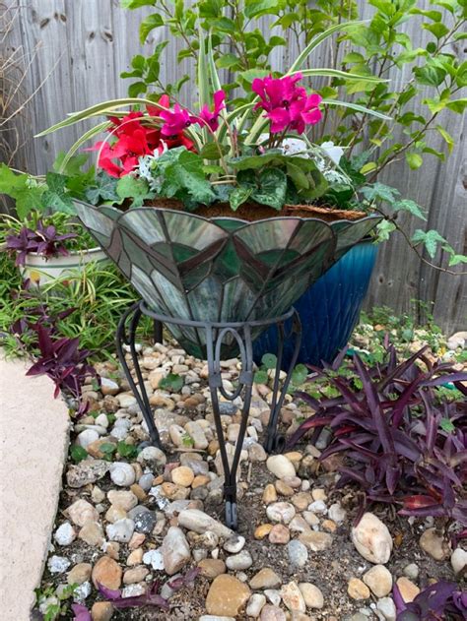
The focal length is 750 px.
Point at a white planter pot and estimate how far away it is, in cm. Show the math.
Location: (58, 265)
Edges: (22, 273), (104, 254)
Size in pixels = sqrt((104 - 22)**2 + (273 - 254)**2) = 84 px
Actual size ~ 18.8 cm
Distance = focal length * actual size / size in pixels = 750 * 18.8 / 84 = 167.9 cm
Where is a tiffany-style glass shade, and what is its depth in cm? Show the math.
Location: (218, 261)
Edges: (108, 255), (363, 237)
Size in pixels = sqrt((363 - 108)**2 + (255 - 237)**2) = 256 px
Actual size ~ 32.3 cm
Distance = focal length * actual size / size in pixels = 750 * 32.3 / 256 = 94.6 cm
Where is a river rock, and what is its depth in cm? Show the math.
Location: (202, 523)
Edges: (178, 515), (233, 533)
Size in pixels = sqrt((233 - 178)**2 + (533 - 515)**2) = 58 px
Actual size ~ 7.9 cm
Distance = focal length * actual size / size in pixels = 750 * 7.9 / 58 = 102.2 cm
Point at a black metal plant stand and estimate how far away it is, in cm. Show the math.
Location: (215, 380)
Edges: (142, 301), (282, 451)
Size in pixels = sqrt((282 - 142)**2 + (451 - 301)**2) = 205 px
Actual size ~ 28.1 cm
Distance = focal length * actual size / size in pixels = 750 * 28.1 / 205 = 102.8 cm
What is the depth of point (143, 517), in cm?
104.9
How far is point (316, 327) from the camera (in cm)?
143.4
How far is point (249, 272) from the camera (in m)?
0.940
